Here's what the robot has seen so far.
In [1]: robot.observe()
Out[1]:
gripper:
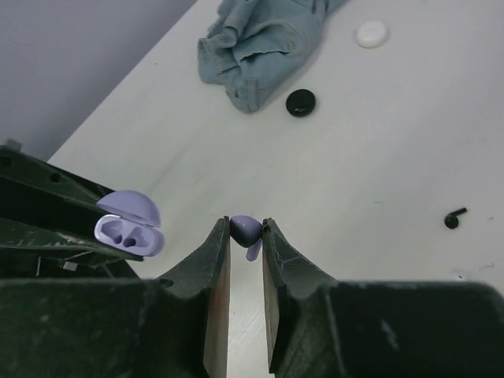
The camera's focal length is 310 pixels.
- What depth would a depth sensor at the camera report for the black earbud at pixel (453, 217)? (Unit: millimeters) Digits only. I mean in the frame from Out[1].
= 368
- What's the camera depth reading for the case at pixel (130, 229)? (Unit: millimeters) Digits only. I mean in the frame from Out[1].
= 210
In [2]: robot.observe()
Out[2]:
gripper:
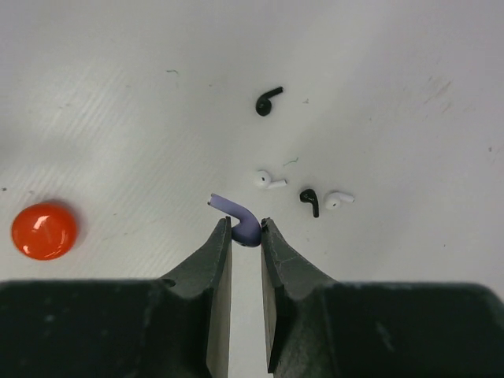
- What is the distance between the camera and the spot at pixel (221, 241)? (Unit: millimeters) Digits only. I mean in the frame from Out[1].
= 110
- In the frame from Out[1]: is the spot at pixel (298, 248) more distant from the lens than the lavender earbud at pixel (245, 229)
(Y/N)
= Y.
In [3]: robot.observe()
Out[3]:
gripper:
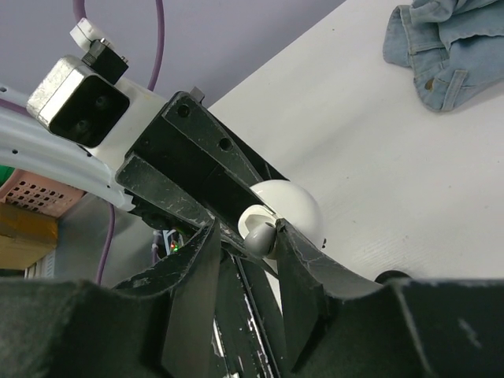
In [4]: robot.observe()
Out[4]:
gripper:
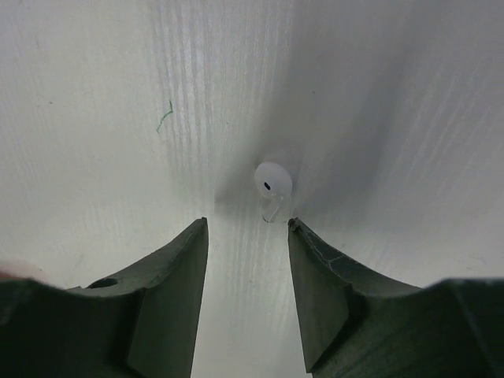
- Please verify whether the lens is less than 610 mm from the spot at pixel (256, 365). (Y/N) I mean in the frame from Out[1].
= Y.
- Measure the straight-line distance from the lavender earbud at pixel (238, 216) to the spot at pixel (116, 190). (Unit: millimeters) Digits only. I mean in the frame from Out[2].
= 175
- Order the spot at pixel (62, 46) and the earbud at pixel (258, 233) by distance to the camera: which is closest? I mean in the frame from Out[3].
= earbud at pixel (258, 233)
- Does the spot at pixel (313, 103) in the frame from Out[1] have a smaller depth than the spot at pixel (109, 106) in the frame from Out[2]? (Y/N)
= N.
